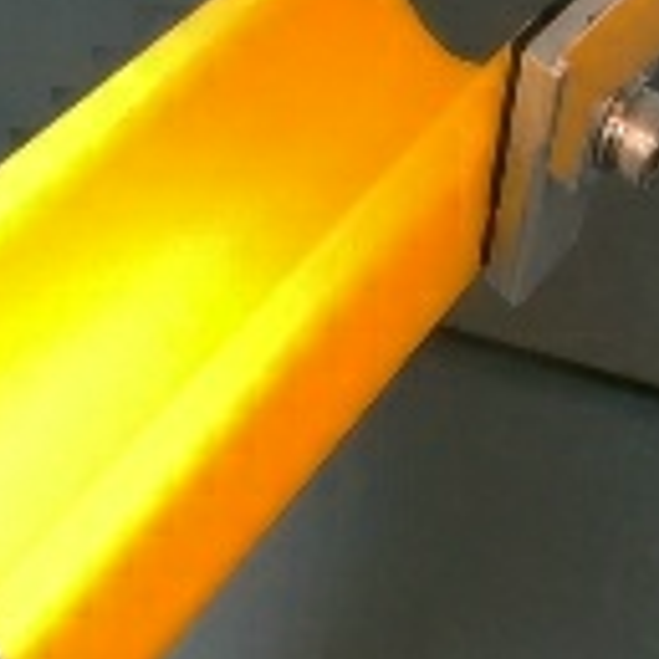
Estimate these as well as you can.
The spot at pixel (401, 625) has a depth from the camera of 25.8 centimetres.
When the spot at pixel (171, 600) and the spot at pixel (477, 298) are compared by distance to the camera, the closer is the spot at pixel (171, 600).
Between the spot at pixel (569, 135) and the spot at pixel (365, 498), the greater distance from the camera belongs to the spot at pixel (365, 498).
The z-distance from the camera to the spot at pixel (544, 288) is 28.3 centimetres.
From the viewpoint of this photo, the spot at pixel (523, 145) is 11.1 centimetres away.
